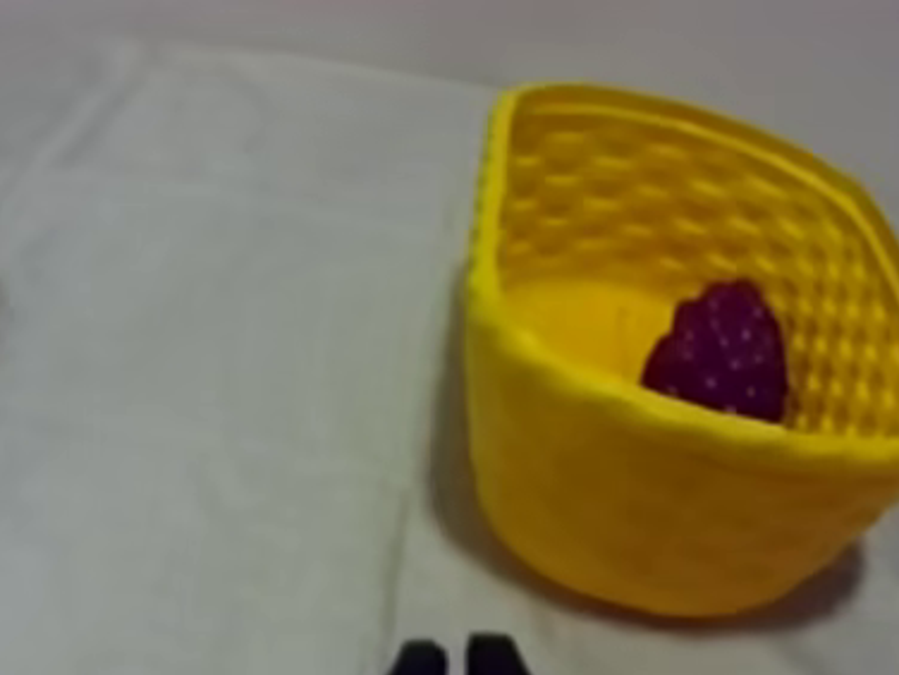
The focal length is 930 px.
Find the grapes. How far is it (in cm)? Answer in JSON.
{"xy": [720, 350], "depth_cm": 37.5}
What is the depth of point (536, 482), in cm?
29.5
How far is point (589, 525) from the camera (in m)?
0.30
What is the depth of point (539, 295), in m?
0.45
